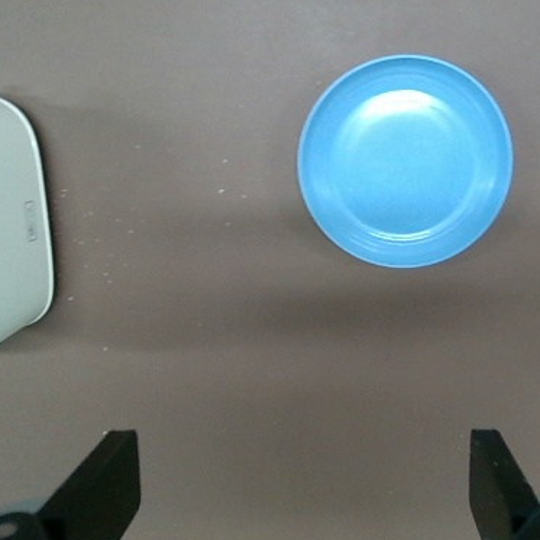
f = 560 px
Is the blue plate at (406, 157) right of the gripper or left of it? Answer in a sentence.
To bring the tool in line with the blue plate, nudge it right.
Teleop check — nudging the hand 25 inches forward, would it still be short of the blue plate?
nope
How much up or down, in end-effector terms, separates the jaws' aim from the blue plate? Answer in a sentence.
In the tool frame, the up-or-down offset from the tool line to the blue plate is 3.9 inches up.
